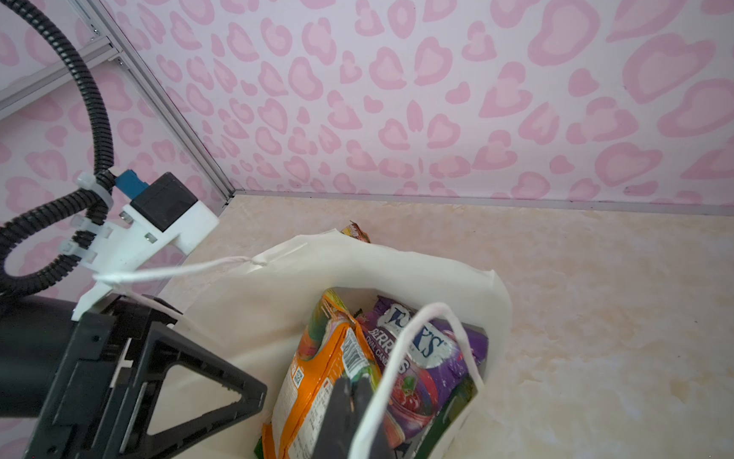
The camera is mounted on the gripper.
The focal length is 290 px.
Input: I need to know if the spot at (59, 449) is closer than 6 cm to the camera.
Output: no
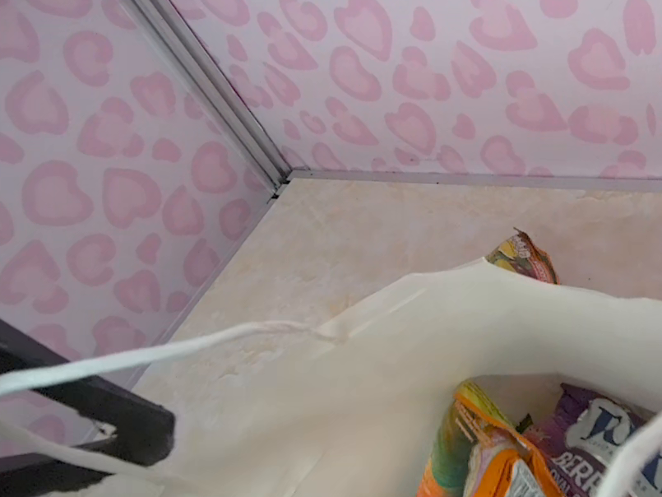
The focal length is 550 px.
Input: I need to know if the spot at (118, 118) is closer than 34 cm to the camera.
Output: no
